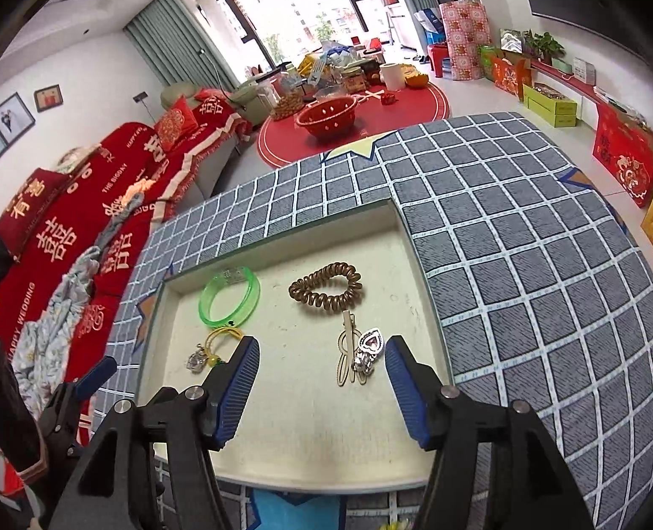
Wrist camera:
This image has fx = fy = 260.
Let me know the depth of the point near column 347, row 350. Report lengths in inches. ~7.3 inches
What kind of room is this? It looks like a living room, with a sofa along one side and a wall-mounted screen on the other.
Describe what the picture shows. A two-jawed black and blue gripper reaches over a pale tray holding a green bangle, a brown coiled hair tie and some small metallic items, in a home with lots of red decorations.
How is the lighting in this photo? The scene is brightly lit, with daylight coming in from the far end of the room.
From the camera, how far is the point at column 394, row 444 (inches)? ~5.3 inches
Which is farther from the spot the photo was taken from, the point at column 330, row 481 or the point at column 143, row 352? the point at column 143, row 352
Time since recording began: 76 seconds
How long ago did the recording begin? 76 seconds ago
